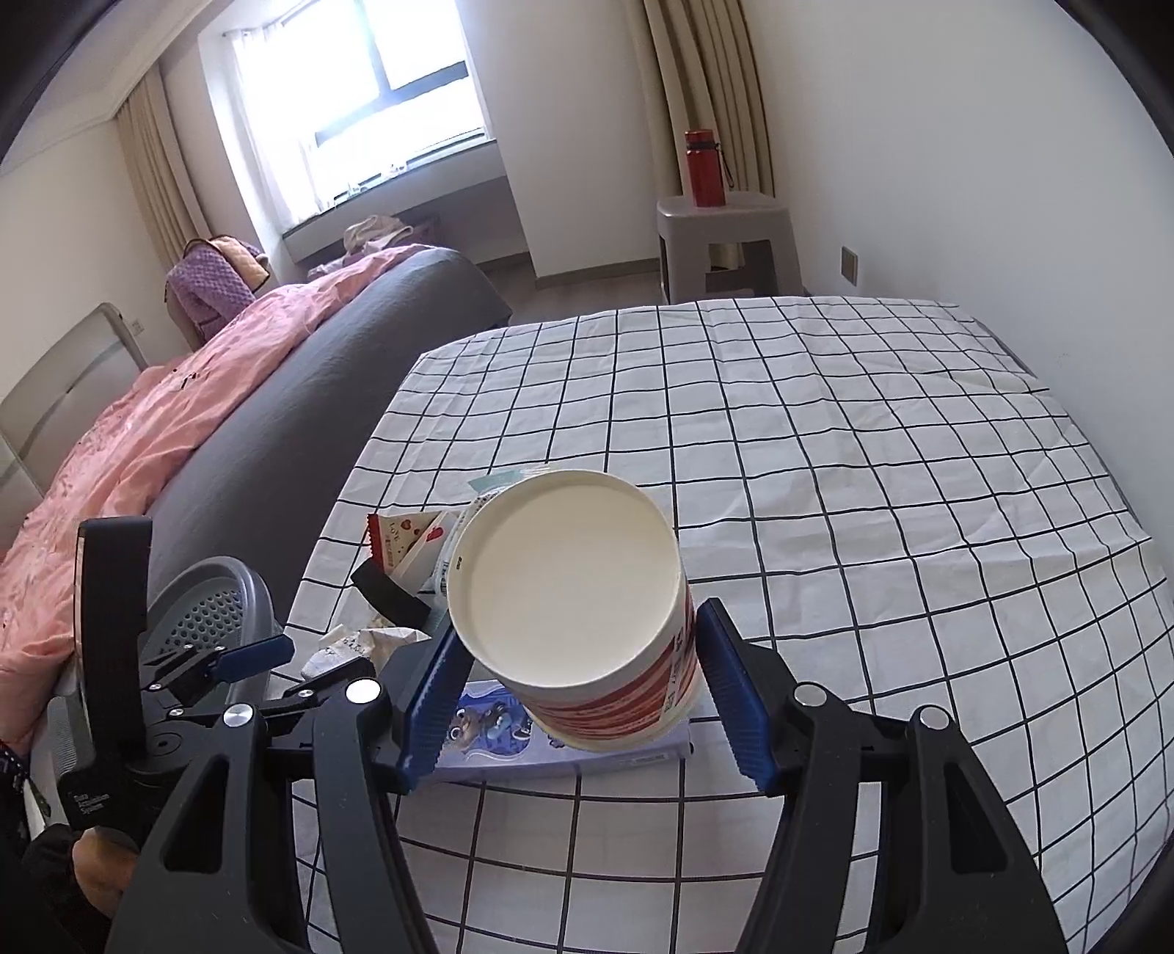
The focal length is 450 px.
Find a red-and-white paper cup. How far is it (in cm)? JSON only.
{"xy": [569, 588], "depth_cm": 9.6}
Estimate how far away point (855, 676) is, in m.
0.177
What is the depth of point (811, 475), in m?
0.270
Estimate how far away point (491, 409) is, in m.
0.412
